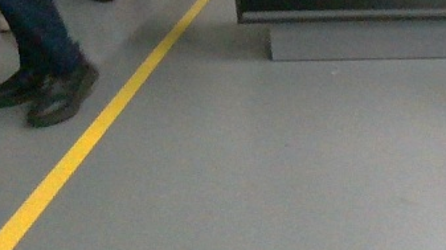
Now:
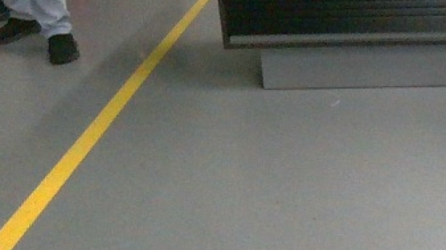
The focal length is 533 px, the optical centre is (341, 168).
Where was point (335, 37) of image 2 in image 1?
[337, 13]
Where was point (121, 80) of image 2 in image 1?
[144, 54]
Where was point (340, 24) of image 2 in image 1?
[341, 1]
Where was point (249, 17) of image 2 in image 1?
out of view
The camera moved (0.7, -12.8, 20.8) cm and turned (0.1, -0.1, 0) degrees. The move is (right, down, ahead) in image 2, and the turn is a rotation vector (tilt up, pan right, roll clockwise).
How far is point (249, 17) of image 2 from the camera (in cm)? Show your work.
Match in image 1: out of view, so can't triangulate
Depth by eye ≈ 147.6 cm
